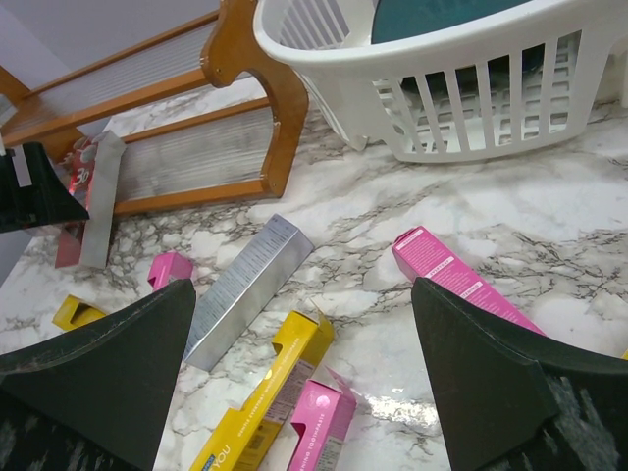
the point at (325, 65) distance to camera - 30.5 centimeters
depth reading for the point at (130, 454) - 9.9 centimeters
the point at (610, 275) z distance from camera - 28.1 centimeters
